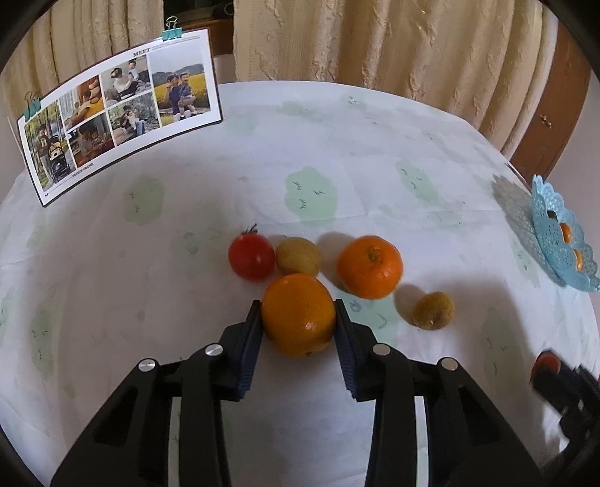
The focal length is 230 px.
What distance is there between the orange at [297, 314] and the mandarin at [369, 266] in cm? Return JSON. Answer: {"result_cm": 4.8}
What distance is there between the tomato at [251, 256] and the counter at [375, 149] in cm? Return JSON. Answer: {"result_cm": 20.6}
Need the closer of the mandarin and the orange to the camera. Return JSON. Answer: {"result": "orange"}
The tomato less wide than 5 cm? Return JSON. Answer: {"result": true}
